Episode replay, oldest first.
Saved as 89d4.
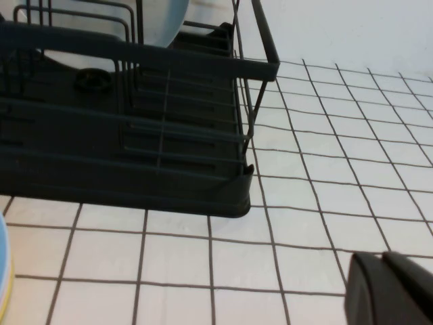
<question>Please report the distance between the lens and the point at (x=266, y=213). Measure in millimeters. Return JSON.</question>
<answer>{"result_mm": 390}</answer>
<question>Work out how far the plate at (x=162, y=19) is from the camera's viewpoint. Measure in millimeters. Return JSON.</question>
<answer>{"result_mm": 441}</answer>
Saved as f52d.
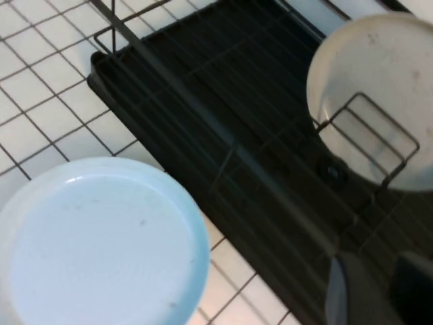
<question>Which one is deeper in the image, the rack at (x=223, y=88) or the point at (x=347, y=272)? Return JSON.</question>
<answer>{"result": "rack at (x=223, y=88)"}</answer>
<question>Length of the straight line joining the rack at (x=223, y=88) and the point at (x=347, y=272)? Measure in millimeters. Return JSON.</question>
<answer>{"result_mm": 447}</answer>
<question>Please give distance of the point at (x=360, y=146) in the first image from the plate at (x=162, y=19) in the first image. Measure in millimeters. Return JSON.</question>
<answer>{"result_mm": 279}</answer>
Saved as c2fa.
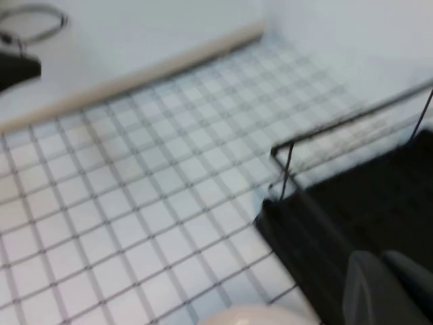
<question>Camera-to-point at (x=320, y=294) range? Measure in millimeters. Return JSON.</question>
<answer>{"result_mm": 458}</answer>
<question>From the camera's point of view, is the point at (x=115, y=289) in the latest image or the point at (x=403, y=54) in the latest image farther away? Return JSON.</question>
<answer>{"result": "point at (x=403, y=54) in the latest image"}</answer>
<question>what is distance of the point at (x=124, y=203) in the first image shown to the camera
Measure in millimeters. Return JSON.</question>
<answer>{"result_mm": 356}</answer>
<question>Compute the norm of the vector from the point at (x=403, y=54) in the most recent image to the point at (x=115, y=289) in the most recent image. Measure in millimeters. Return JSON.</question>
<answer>{"result_mm": 517}</answer>
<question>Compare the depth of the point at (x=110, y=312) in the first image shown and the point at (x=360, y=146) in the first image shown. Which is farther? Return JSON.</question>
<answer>{"result": "point at (x=360, y=146) in the first image shown"}</answer>
